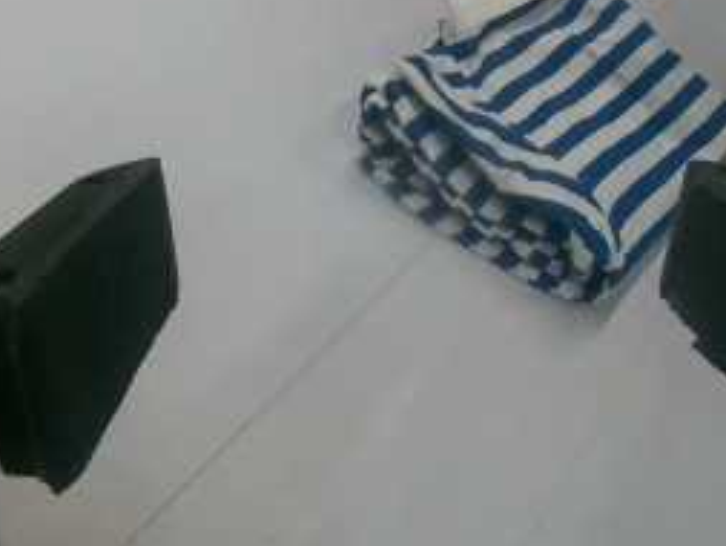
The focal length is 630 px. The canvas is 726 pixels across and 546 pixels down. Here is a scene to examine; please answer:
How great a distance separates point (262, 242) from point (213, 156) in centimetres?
5.3

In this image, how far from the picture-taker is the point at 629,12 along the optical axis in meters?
0.30

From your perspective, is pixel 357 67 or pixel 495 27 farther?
pixel 357 67

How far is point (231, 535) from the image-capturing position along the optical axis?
187mm

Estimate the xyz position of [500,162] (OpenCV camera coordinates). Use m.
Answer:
(0.055, -0.044, 0.245)

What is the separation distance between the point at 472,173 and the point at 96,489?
0.586 feet

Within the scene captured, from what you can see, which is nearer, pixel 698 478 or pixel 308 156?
pixel 698 478

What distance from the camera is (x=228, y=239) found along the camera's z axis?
9.85 inches

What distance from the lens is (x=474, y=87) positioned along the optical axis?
0.934 feet

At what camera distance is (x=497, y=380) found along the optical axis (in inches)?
8.94

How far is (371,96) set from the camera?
0.832ft

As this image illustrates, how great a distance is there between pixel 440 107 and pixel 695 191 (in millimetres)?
173

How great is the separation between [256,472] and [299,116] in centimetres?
16.9

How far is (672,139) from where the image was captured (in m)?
0.29

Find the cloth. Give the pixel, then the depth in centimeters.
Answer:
[552,125], 26.8 centimeters

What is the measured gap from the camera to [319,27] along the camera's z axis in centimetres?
33.9

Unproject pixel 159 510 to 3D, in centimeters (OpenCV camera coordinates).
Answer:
(-6.1, 7.1, 18.9)

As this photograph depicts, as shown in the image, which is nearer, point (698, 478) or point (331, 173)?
point (698, 478)
